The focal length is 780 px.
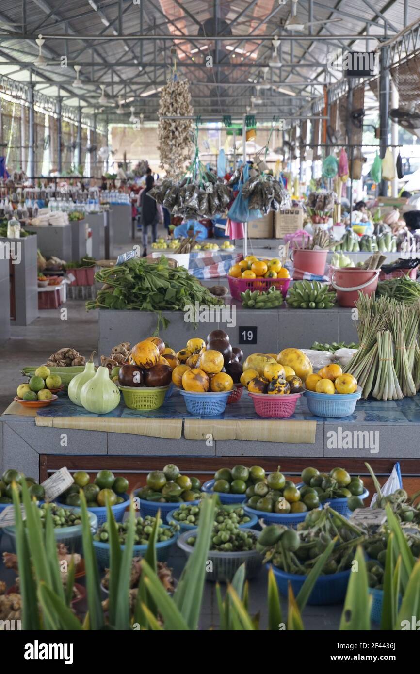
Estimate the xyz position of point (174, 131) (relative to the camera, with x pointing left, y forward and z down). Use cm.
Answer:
(51, 1128, -300)

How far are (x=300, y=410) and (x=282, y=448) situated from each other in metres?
0.24

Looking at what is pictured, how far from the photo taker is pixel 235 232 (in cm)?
783

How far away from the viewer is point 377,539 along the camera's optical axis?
1841 mm

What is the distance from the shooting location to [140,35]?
42.7ft

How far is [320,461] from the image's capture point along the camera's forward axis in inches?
119

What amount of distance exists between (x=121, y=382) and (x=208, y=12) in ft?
63.4

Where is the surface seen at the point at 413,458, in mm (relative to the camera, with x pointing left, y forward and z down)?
(-795, 3023, 476)

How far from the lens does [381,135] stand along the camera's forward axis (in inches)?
548

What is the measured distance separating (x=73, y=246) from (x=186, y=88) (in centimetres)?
302

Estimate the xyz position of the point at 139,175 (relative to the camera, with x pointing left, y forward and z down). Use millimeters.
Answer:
(2360, 25922, -5409)

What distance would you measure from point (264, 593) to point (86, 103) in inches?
1291

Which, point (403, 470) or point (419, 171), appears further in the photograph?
point (419, 171)

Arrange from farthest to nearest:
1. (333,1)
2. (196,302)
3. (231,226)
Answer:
(333,1)
(231,226)
(196,302)

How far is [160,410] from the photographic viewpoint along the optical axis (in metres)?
3.16

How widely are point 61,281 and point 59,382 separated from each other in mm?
7358

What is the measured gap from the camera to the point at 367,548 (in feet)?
5.99

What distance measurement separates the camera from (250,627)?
4.09ft

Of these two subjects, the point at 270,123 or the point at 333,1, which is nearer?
the point at 333,1

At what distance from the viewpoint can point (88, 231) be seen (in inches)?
524

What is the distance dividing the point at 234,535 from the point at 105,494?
14.6 inches

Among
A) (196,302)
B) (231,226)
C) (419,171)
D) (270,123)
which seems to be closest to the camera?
(196,302)

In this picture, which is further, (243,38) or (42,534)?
(243,38)
